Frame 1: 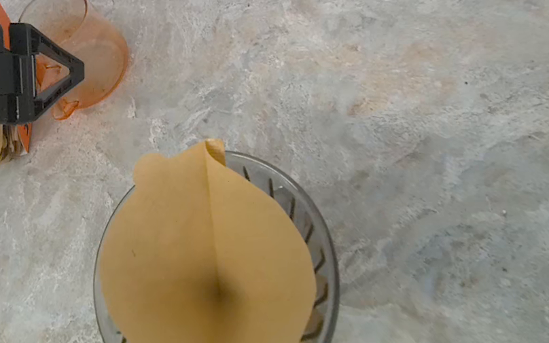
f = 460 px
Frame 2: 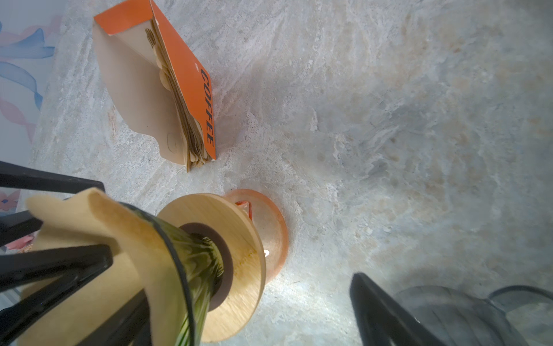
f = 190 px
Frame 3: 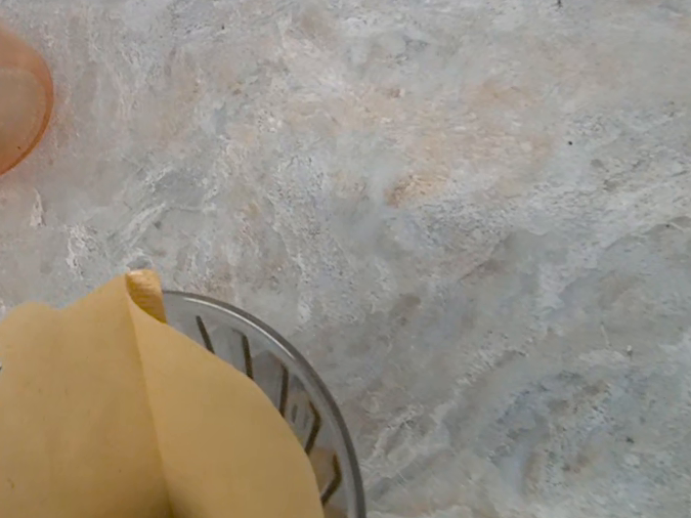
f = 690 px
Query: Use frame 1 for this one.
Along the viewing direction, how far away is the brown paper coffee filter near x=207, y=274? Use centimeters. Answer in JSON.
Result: {"value_cm": 26.4}
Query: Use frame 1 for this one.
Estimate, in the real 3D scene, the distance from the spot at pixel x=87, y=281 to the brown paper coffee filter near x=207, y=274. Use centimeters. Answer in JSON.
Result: {"value_cm": 17.7}
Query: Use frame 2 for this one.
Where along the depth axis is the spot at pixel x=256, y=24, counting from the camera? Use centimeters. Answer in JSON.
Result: {"value_cm": 24.9}
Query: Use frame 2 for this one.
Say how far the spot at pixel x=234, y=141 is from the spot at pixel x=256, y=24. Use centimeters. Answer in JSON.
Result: {"value_cm": 14.3}
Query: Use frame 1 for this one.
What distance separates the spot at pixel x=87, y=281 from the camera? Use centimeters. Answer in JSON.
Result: {"value_cm": 38.5}
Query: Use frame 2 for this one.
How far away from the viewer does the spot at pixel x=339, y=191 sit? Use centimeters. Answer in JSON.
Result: {"value_cm": 21.0}
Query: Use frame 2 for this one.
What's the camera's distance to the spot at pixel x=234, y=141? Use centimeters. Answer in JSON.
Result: {"value_cm": 25.1}
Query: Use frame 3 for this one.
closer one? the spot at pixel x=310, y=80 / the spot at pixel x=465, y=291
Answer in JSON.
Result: {"value": "spot at pixel x=465, y=291"}
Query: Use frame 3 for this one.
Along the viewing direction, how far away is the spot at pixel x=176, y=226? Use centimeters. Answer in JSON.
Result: {"value_cm": 39.0}
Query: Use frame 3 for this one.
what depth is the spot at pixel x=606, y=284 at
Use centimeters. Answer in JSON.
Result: {"value_cm": 37.2}
